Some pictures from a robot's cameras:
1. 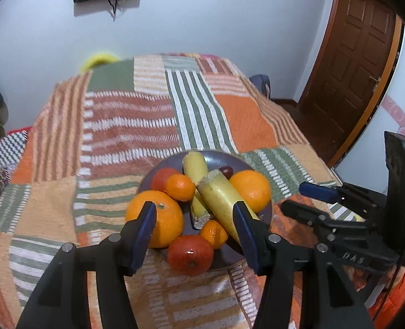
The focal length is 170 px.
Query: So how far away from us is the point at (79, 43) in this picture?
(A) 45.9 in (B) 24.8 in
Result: B
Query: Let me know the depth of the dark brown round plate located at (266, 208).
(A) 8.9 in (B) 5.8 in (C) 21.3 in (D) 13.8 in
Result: A
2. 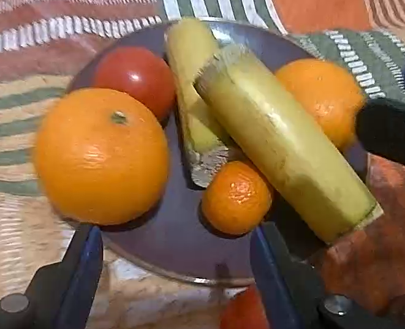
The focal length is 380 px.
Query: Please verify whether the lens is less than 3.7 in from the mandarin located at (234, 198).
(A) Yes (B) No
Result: B
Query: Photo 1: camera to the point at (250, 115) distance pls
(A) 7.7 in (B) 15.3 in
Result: B
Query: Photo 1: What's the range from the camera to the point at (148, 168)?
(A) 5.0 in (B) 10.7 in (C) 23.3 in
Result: B
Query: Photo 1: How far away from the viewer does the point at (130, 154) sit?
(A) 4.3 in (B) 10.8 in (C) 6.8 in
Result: B
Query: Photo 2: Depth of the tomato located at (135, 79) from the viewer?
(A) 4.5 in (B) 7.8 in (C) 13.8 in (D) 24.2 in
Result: B
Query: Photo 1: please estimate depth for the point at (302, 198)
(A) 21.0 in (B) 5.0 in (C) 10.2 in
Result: C
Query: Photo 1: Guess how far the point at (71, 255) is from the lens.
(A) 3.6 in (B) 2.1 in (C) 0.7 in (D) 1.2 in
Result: B
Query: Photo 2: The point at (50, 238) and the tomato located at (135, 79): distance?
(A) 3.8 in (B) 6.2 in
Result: A
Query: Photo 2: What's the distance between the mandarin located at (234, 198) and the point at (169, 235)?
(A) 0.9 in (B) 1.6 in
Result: B
